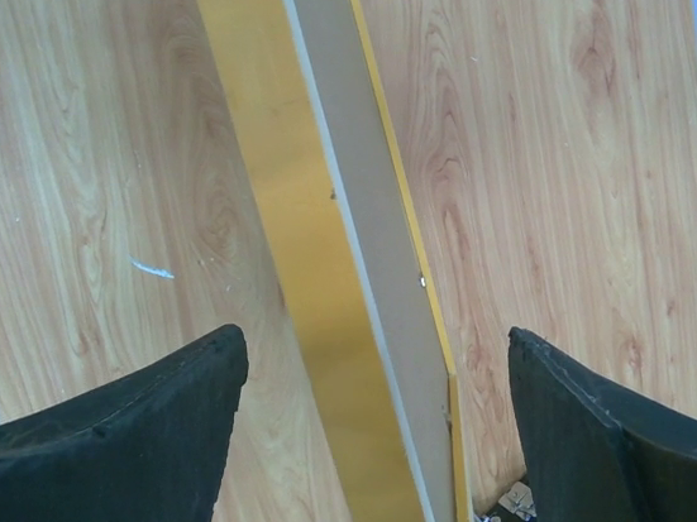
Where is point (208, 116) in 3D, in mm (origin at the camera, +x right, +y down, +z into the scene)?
(-102, -106, 412)

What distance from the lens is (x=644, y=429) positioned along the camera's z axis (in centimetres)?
7.2

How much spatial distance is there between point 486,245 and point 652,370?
25.2 cm

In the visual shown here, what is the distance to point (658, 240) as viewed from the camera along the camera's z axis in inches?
21.90

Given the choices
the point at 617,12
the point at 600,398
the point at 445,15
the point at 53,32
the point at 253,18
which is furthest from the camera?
the point at 617,12

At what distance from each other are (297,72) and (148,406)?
3.13 inches

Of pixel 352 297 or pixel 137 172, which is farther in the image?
pixel 137 172

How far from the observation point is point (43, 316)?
381 mm

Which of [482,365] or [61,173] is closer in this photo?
[61,173]

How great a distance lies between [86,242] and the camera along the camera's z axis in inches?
15.30

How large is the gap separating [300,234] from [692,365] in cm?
61.1

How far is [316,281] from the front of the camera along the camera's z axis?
0.14 m

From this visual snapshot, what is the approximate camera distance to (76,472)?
2.99 inches

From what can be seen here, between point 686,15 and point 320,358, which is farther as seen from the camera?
point 686,15

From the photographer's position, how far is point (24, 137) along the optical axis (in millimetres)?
377

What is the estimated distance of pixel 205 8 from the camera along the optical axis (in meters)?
0.13

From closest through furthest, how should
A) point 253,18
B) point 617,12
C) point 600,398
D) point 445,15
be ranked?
point 600,398 → point 253,18 → point 445,15 → point 617,12

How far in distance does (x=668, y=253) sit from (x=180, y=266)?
0.50 metres

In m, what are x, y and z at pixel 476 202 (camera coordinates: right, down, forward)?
(0.117, -0.053, 0.486)

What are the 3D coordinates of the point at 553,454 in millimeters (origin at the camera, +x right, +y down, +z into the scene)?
(41, 39, 104)

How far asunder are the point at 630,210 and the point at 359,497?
507mm

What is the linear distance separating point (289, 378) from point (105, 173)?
0.20 meters

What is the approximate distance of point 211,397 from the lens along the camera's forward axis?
0.407ft
